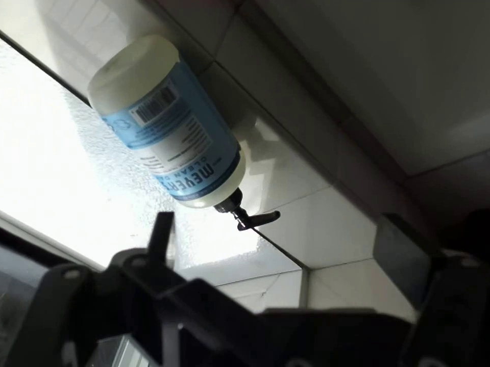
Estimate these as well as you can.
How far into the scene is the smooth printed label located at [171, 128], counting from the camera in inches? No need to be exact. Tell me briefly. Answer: Depth: 9in.
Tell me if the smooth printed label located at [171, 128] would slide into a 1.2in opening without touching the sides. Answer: no
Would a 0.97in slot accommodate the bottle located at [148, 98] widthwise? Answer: no
